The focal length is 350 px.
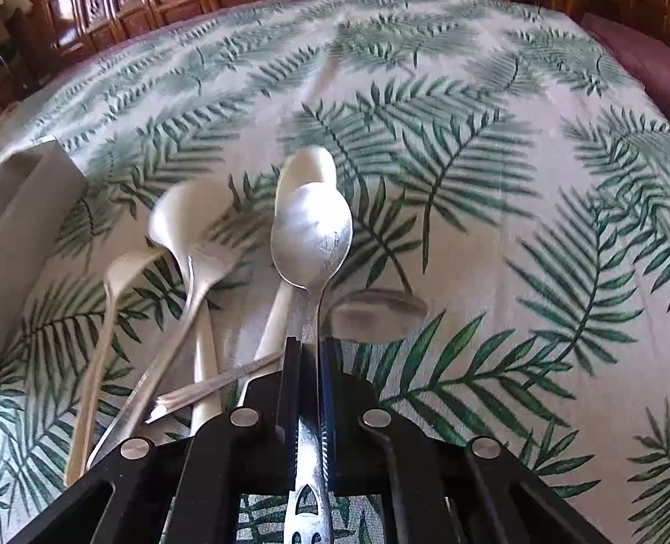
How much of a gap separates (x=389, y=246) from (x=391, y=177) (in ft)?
0.159

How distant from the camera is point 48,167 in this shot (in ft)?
0.640

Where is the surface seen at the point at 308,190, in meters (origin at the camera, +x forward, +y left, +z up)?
(0.168, 0.013, 0.040)

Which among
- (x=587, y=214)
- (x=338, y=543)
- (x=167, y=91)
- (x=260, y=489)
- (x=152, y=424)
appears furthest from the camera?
(x=167, y=91)

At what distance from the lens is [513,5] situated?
370 mm

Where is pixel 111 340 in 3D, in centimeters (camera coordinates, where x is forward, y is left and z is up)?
(15.9, 12.0, -3.8)

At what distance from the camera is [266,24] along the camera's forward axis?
0.397 meters

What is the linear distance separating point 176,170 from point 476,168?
202mm

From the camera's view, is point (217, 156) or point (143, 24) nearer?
point (217, 156)

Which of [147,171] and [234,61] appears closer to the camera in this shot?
[147,171]

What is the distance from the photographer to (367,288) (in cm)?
15.7

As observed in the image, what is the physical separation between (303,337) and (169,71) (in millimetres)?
403

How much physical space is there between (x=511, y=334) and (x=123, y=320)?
19.2 cm

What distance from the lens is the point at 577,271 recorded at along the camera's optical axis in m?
0.144

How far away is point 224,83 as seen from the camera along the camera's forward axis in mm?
296

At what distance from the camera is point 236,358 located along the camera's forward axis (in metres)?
0.146

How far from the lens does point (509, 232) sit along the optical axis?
0.531 feet

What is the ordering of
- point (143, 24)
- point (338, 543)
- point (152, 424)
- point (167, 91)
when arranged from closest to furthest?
point (338, 543) → point (152, 424) → point (167, 91) → point (143, 24)

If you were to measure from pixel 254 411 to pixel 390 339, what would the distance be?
7.6cm

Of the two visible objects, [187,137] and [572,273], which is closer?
[572,273]

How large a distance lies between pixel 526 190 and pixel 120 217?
262 mm

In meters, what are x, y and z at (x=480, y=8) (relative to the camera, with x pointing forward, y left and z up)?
(0.361, -0.216, 0.369)

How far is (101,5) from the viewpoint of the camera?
0.926 metres
